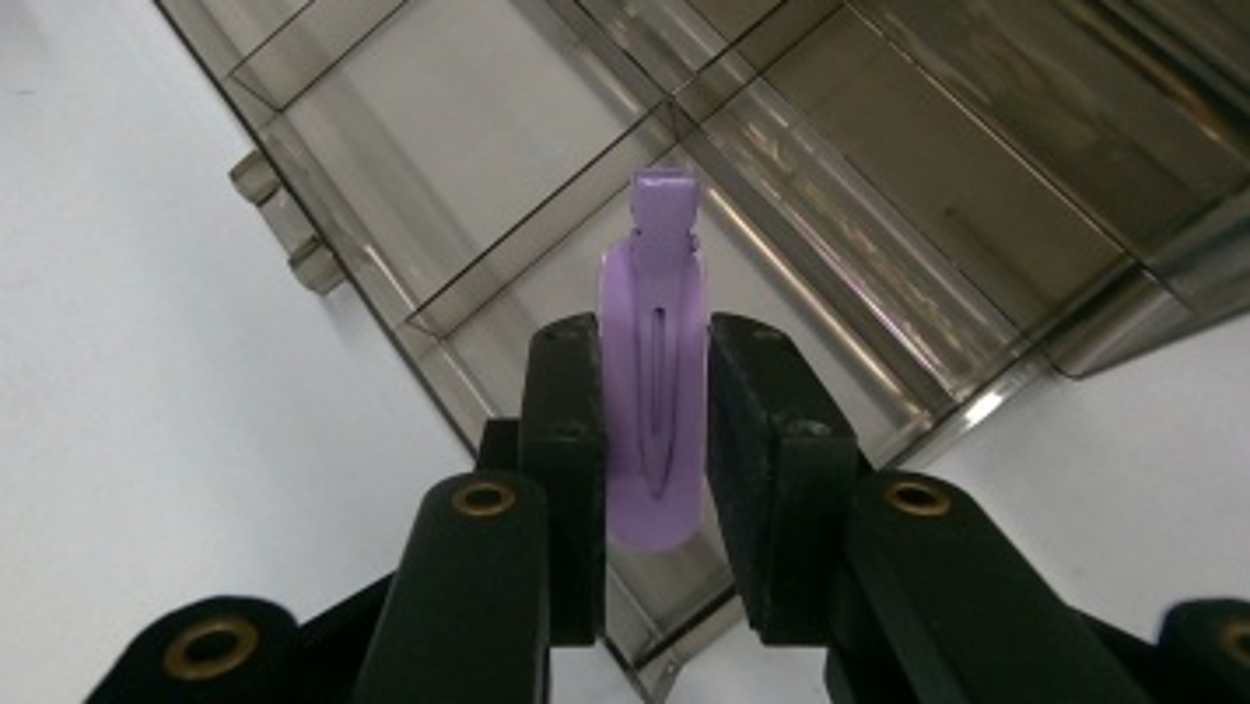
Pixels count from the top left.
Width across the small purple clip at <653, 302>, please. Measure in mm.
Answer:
12 millimetres
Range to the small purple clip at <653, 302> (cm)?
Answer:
8.9 centimetres
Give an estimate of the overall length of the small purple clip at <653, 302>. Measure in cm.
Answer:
4.6 centimetres
